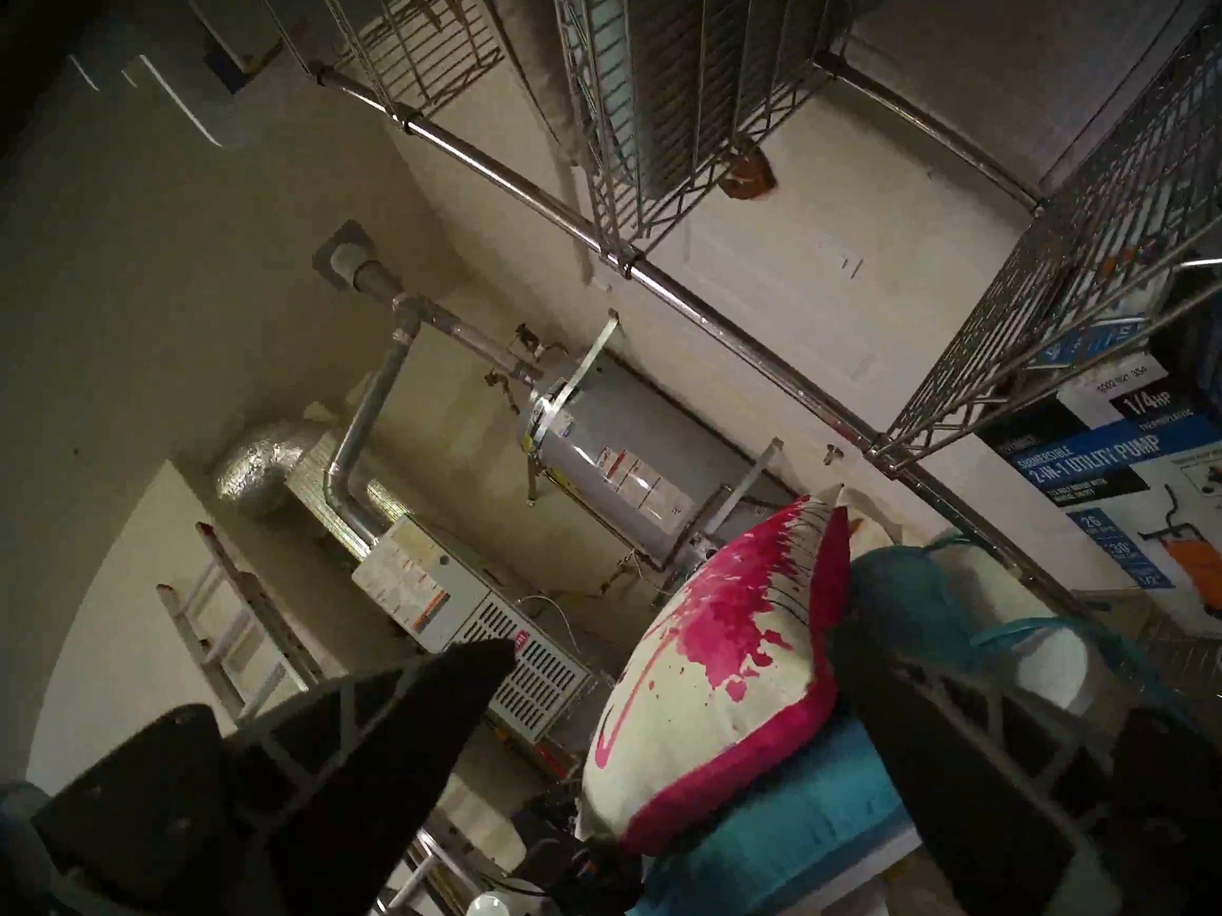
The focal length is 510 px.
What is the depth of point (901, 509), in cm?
186.2
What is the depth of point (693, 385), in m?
2.219
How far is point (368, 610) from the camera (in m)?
2.426
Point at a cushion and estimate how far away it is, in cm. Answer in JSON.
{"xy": [826, 807], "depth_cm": 38.8}
